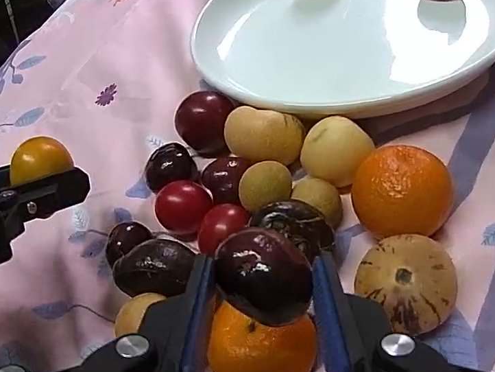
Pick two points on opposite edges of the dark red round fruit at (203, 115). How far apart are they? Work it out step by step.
Real span ~ 3.8 cm
Endpoints: (196, 151), (208, 91)
Span in the image = sqrt((208 - 196)**2 + (151 - 91)**2) = 61 px
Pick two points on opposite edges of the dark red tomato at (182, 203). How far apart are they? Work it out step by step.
Real span ~ 3.0 cm
Endpoints: (167, 229), (195, 182)
Span in the image = sqrt((195 - 167)**2 + (229 - 182)**2) = 55 px
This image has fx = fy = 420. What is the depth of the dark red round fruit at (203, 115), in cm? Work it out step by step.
Depth = focal length * real span / span in the image = 420 * 3.8 / 61 = 26.2 cm
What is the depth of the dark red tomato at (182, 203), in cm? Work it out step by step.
Depth = focal length * real span / span in the image = 420 * 3.0 / 55 = 22.9 cm
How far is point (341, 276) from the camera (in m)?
0.192
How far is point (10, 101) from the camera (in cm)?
44.5
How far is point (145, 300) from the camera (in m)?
0.167
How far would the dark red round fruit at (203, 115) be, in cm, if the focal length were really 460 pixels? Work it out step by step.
Depth = focal length * real span / span in the image = 460 * 3.8 / 61 = 28.7 cm
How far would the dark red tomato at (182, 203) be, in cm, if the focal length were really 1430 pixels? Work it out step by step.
Depth = focal length * real span / span in the image = 1430 * 3.0 / 55 = 78.0 cm
